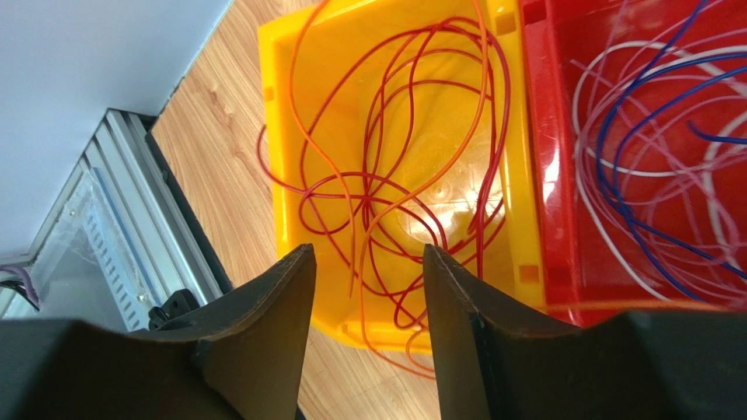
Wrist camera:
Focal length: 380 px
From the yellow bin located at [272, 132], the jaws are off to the right as seen in the photo.
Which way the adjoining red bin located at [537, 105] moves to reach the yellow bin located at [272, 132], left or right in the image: left.
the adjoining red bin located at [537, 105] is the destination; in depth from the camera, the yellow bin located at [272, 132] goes closer
